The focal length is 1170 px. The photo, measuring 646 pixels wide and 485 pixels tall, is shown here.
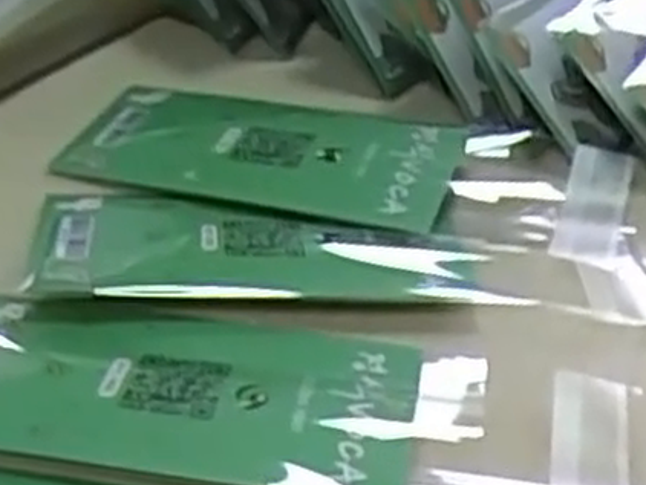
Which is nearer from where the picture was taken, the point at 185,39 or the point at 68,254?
the point at 68,254

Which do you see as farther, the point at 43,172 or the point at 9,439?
the point at 43,172

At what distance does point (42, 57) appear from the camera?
43.7 centimetres

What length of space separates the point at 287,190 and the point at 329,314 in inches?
2.33

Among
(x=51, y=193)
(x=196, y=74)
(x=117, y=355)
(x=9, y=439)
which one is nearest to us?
(x=9, y=439)

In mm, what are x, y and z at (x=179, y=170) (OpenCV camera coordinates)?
(-47, -24, 391)

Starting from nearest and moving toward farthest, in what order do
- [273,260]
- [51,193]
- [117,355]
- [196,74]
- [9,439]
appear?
[9,439] < [117,355] < [273,260] < [51,193] < [196,74]

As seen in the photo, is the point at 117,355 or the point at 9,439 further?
the point at 117,355

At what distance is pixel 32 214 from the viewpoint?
375 mm

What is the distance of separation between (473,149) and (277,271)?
0.320 feet

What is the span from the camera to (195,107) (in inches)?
16.85

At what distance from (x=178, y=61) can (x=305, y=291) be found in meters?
0.157

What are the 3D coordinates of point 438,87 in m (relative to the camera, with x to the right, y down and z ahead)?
(0.044, -0.059, 0.453)

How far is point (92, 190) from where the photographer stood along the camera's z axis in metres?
0.384

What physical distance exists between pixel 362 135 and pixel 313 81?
0.198 feet

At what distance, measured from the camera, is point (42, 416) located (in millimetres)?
290

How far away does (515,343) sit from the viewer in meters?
0.337

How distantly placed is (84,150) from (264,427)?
5.78 inches

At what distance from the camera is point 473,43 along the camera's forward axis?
419 mm

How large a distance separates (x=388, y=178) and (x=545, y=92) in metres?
0.074

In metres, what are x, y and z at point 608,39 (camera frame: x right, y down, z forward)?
(0.102, -0.073, 0.421)

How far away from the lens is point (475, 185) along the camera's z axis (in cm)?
37.3

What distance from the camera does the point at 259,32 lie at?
0.474 m
